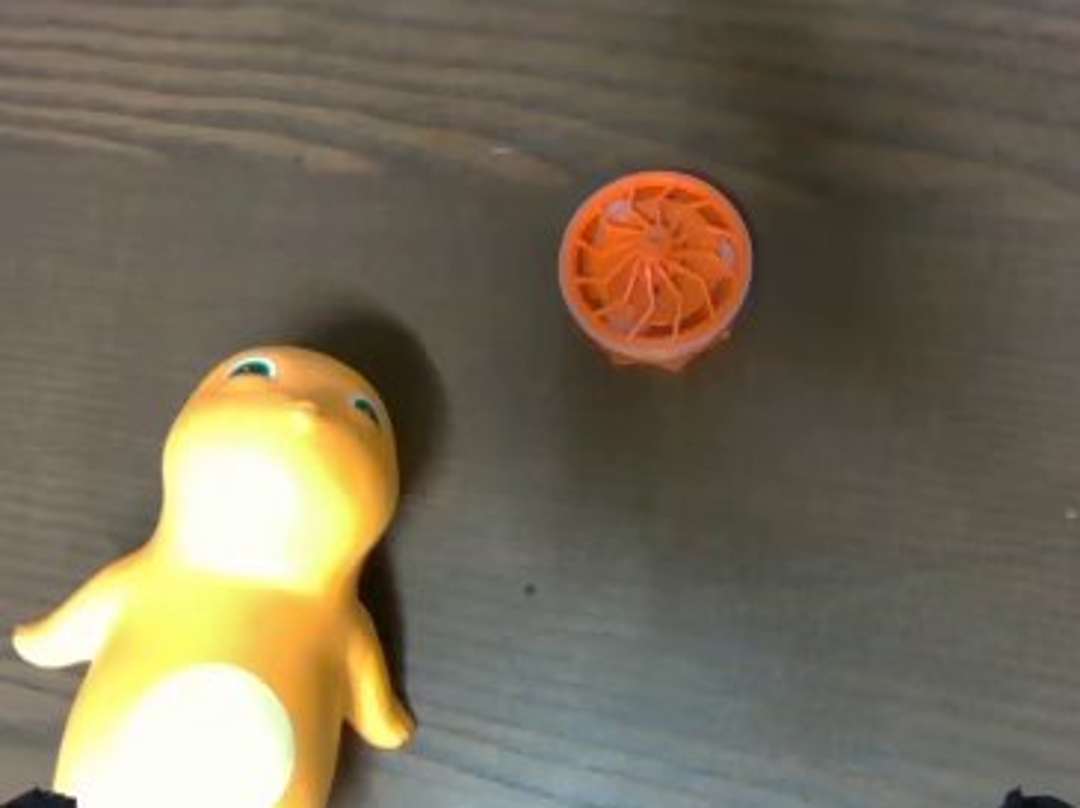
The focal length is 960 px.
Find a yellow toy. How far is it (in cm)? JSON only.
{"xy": [220, 628], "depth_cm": 22.7}
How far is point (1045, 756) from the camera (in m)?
0.251
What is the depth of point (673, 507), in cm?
27.2
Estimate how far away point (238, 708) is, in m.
0.221
